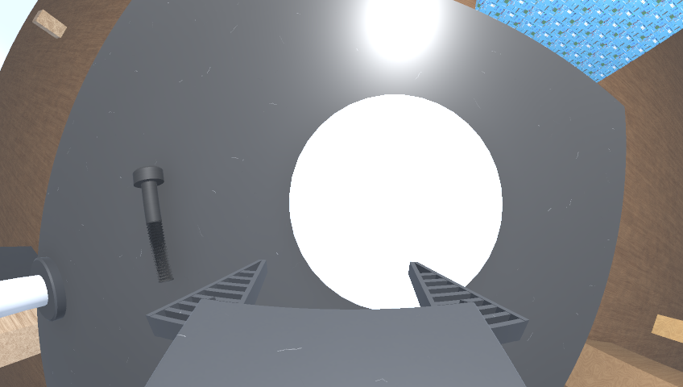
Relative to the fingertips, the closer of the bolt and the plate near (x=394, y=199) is the plate.
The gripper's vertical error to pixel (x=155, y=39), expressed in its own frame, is 18.0 cm up.
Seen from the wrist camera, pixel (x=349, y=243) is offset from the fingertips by 0.9 cm to the right.
